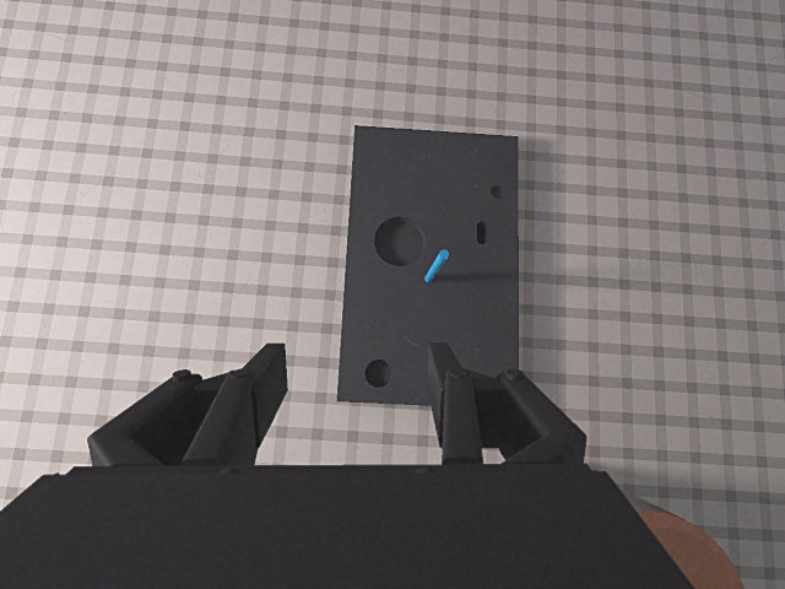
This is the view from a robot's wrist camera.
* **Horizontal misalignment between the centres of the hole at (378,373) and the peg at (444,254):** 7 centimeters
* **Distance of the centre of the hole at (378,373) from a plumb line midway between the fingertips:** 1 centimeter
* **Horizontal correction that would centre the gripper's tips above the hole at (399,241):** 8 centimeters
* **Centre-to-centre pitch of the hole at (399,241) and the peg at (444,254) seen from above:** 3 centimeters
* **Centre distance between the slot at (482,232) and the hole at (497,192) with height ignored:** 3 centimeters
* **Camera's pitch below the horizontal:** 80°
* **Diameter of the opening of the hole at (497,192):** 1 centimeter
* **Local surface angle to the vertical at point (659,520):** 46°
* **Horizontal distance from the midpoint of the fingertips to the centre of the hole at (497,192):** 14 centimeters
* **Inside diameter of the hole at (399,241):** 3 centimeters
